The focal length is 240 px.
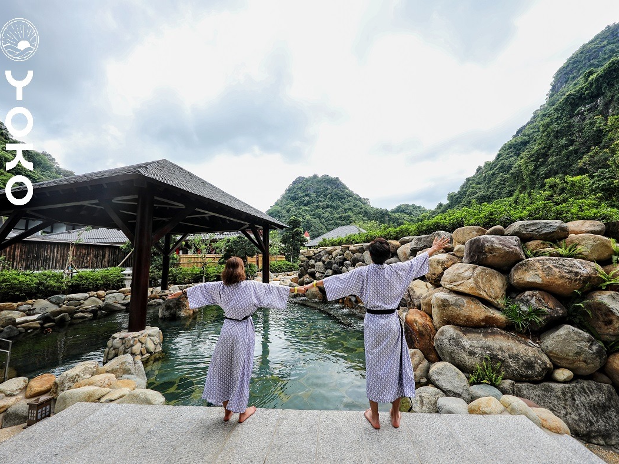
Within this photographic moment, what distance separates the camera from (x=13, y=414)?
282cm

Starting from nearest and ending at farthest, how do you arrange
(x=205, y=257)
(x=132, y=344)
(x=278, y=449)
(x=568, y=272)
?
(x=278, y=449), (x=568, y=272), (x=132, y=344), (x=205, y=257)

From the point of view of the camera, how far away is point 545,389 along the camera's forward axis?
2904 millimetres

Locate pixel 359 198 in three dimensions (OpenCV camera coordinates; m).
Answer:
(10.46, -7.03, 49.96)

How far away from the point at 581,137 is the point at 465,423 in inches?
1076

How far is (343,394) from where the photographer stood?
3757mm

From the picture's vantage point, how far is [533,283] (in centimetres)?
343

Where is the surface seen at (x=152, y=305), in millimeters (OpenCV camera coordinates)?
(-6249, 2934, 9721)

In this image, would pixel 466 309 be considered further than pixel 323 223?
No

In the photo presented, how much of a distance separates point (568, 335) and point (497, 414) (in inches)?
62.8

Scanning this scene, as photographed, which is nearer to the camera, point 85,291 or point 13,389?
point 13,389

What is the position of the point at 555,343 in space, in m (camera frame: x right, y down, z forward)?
(3.15, 1.43, 3.02)

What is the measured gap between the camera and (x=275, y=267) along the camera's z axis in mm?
19277

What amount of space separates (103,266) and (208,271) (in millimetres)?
8484

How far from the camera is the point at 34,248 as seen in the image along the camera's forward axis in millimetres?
13282

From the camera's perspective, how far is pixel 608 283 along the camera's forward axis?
123 inches

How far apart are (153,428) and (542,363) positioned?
4.48 m

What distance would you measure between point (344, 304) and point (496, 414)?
7.10 meters

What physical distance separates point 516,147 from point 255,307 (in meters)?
39.2

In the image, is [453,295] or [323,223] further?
[323,223]

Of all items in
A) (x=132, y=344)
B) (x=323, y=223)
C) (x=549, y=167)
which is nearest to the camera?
(x=132, y=344)

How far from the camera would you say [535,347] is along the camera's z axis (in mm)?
3129

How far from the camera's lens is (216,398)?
7.56 feet
